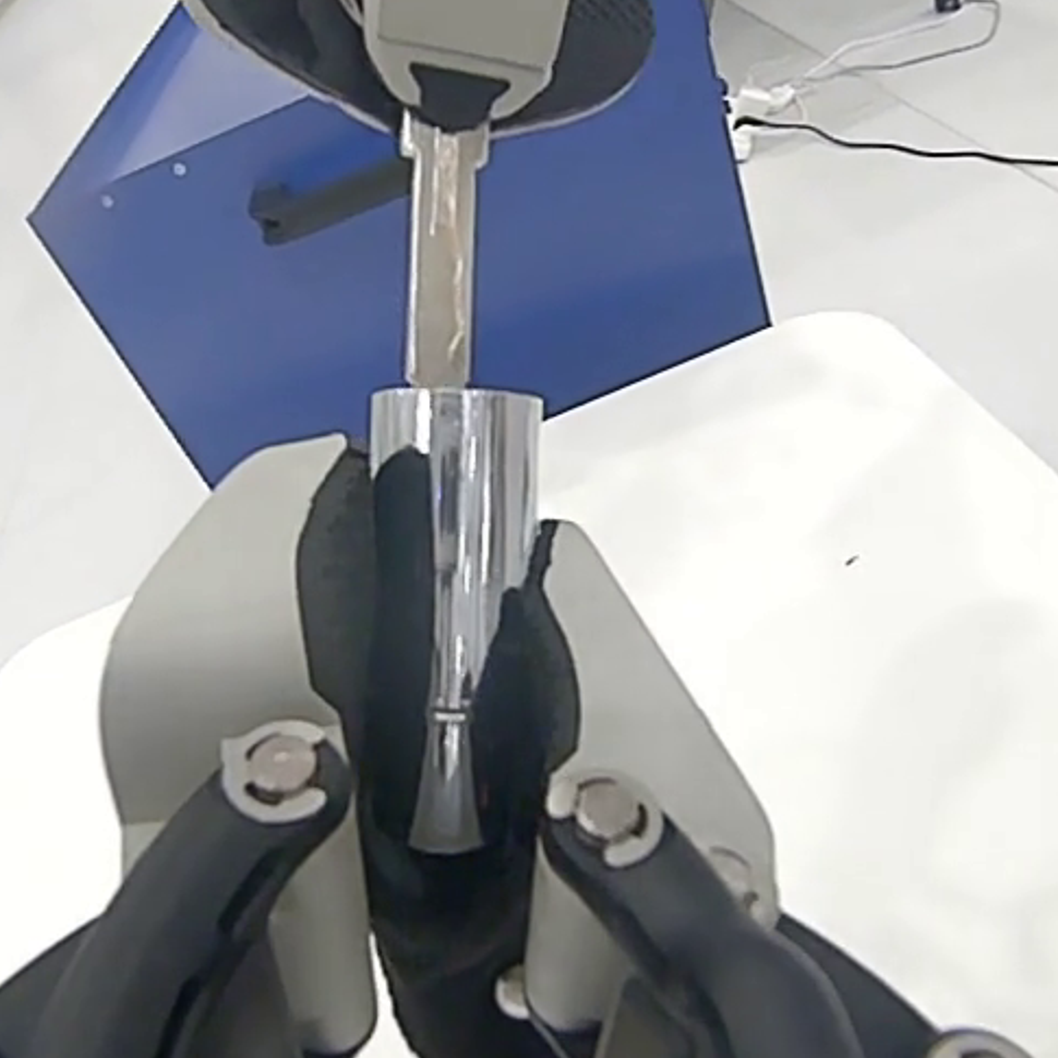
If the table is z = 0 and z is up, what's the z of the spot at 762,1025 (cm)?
About 28.5 cm.

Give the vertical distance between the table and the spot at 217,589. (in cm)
About 30.5 cm.

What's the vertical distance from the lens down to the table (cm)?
About 35.9 cm.

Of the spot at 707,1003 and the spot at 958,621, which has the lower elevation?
The spot at 958,621.

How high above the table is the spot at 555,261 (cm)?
About 7.7 cm.

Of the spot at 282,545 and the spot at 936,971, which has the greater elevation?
The spot at 282,545.

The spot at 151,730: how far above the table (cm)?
About 30.4 cm.

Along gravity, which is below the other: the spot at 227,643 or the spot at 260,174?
The spot at 260,174.

